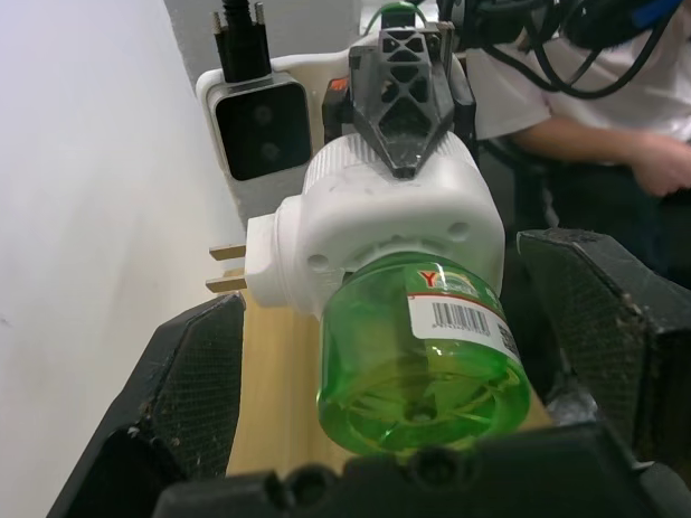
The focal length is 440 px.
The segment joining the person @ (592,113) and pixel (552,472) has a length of 950 mm.
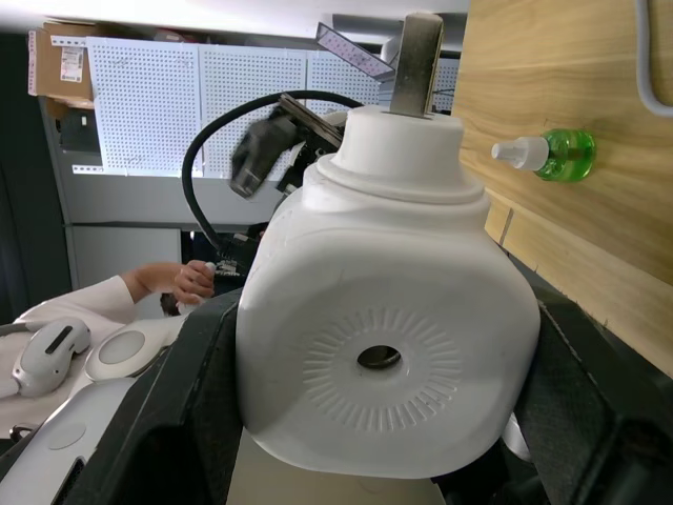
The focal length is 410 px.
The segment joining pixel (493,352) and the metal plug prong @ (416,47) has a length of 55 mm.
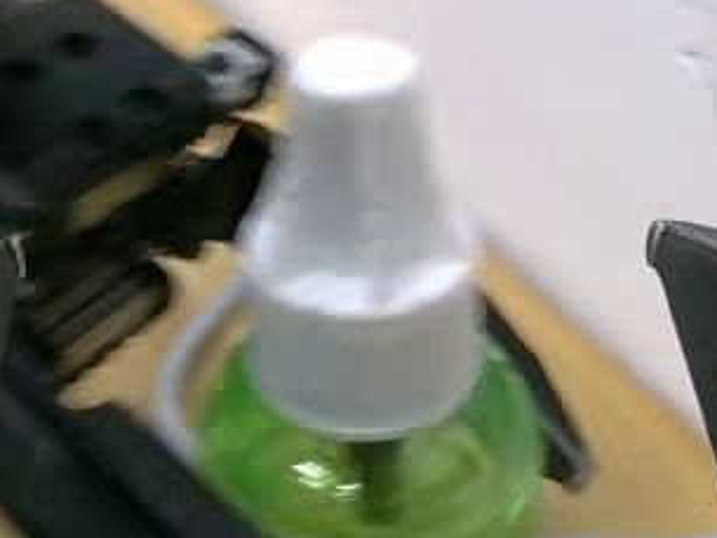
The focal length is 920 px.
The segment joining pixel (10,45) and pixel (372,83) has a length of 59 mm.
